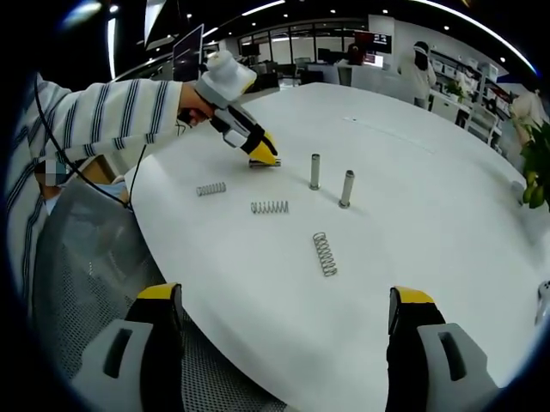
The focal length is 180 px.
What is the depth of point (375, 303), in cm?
15.8
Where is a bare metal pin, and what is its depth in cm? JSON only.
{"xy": [348, 184], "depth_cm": 22.0}
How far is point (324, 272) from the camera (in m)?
0.19
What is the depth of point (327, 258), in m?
0.20
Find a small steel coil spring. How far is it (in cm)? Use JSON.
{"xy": [259, 208], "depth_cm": 26.6}
